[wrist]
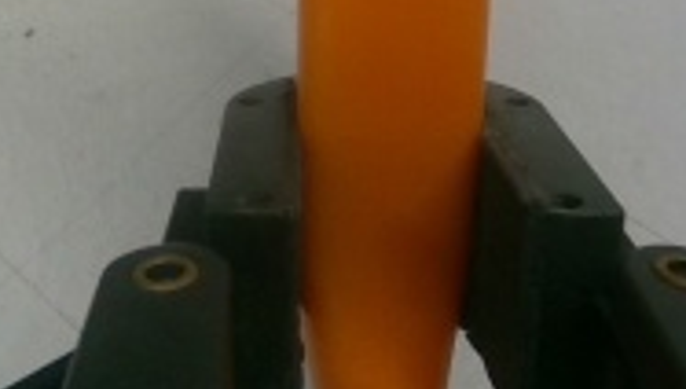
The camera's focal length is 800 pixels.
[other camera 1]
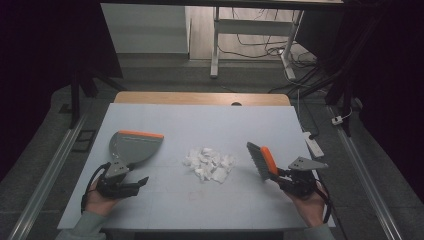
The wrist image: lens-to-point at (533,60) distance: 7.8 inches
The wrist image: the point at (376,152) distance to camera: 3.5 inches
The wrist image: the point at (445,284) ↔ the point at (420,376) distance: 0.5 inches
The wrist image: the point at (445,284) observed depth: 3.8 inches
